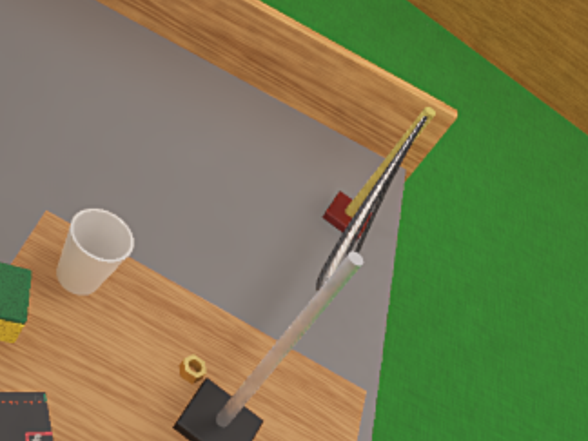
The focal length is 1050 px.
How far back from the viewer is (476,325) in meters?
2.897

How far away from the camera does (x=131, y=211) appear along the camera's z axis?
4.269 ft

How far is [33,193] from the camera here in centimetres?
124.0

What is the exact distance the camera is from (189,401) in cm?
114.9

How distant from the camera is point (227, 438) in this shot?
1.137 m

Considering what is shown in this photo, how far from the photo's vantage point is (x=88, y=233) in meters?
1.183

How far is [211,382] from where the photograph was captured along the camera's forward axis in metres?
1.173
